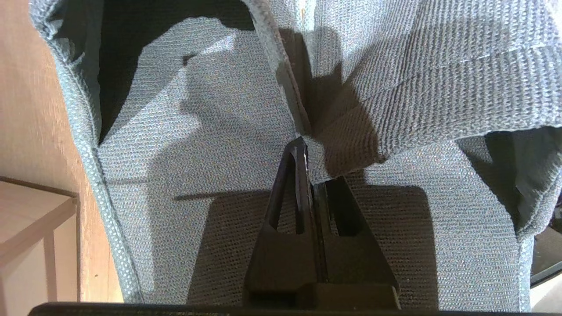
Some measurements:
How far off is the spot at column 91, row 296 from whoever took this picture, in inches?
20.8
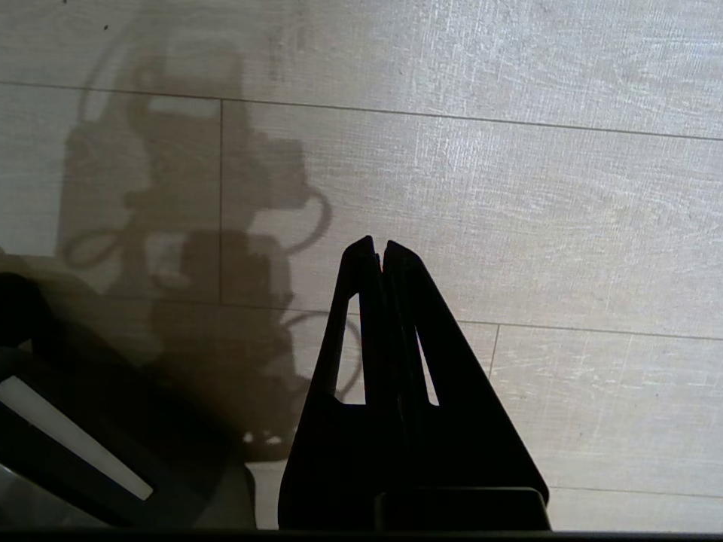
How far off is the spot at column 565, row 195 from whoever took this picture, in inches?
18.0
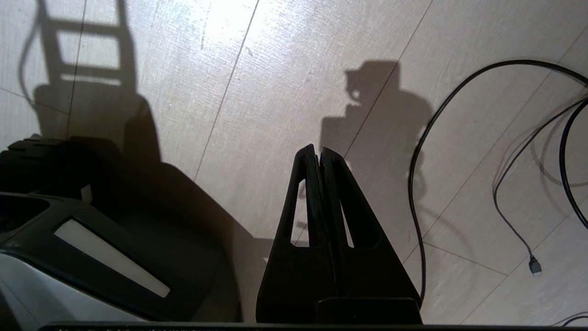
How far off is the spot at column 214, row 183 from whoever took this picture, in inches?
18.8
